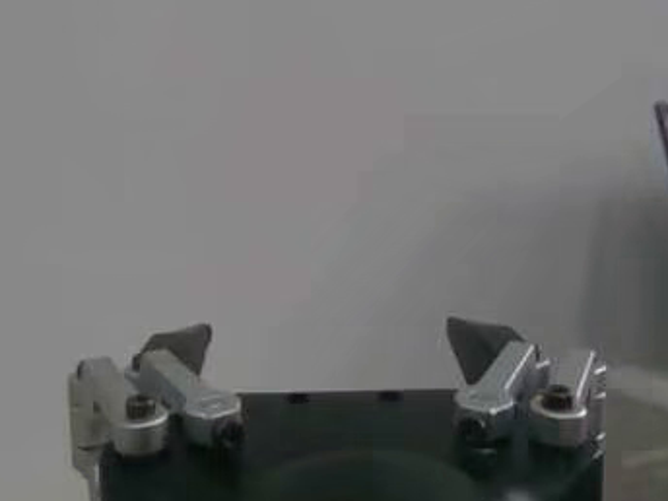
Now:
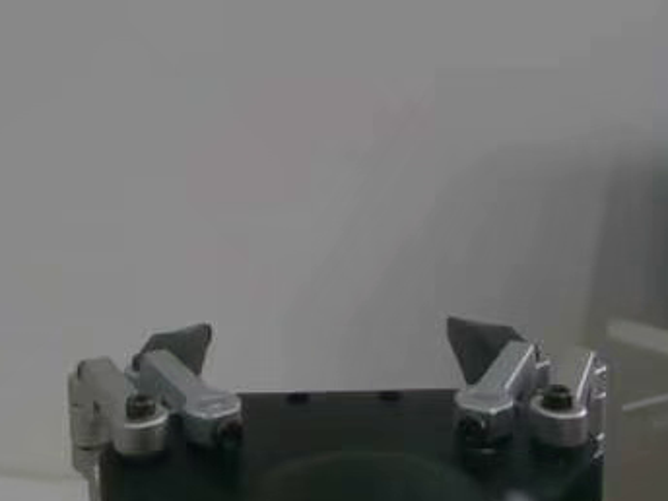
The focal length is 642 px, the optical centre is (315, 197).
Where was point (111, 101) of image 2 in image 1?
[67, 160]
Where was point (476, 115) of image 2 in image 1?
[455, 153]
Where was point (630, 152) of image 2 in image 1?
[615, 181]
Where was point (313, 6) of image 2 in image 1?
[279, 49]
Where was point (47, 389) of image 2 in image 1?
[8, 473]
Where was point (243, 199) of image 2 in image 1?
[213, 255]
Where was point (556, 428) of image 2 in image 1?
on the gripper
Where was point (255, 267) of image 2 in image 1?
[228, 326]
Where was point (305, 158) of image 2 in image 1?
[277, 208]
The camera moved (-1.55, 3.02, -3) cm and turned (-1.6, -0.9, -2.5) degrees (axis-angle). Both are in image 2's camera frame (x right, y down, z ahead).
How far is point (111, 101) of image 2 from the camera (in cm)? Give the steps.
In image 1: (67, 160)
Lens distortion: small
Without the rotation = (67, 160) rotated by (1.6, 0.9, 2.5) degrees = (80, 132)
Shift in x = 80 − 111 = -31 px
Pixels from centre = 80 − 315 = -235 px
Depth = (focal length × move right − pixels from centre × move ahead) / shift = (642 × (-1.55) − (-235) × (-3)) / (-31) = (-995.1 − 705) / (-31) = -1700.1 / (-31) = 54.8 cm
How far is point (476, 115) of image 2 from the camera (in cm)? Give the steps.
In image 1: (455, 153)
Lens distortion: small
Without the rotation = (455, 153) rotated by (1.6, 0.9, 2.5) degrees = (468, 141)
Shift in y = 141 − 115 = 26 px
Pixels from centre = 141 − 197 = -56 px
Depth = (focal length × move down − pixels from centre × move ahead) / shift = (642 × 3.02 − (-56) × (-3)) / 26 = (1938.84 − 168) / 26 = 1770.84 / 26 = 68.1 cm
